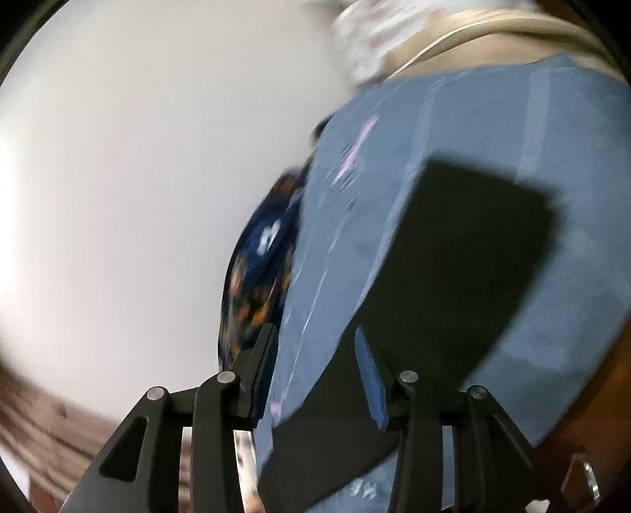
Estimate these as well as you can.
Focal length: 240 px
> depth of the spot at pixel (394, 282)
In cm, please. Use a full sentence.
From the viewpoint of this photo, the spot at pixel (394, 282) is 22.3 cm away.
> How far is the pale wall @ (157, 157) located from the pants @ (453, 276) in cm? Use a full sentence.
The Euclidean distance from the pale wall @ (157, 157) to the pants @ (453, 276) measures 75.4 cm.
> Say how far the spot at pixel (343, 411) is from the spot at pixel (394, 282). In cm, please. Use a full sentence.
Going straight from the spot at pixel (343, 411) to the spot at pixel (394, 282) covers 17.2 cm.
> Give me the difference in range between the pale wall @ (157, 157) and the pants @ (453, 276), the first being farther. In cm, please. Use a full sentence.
Along the optical axis, the pale wall @ (157, 157) is offset behind the pants @ (453, 276) by 39.1 cm.
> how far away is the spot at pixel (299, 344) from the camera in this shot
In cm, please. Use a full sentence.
Looking through the camera, the spot at pixel (299, 344) is about 45.6 cm away.
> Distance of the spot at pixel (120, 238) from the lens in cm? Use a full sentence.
Measured from the camera, the spot at pixel (120, 238) is 59.6 cm away.
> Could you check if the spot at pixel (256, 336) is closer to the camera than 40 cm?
No.
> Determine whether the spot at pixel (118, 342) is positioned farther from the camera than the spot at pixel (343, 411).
Yes.
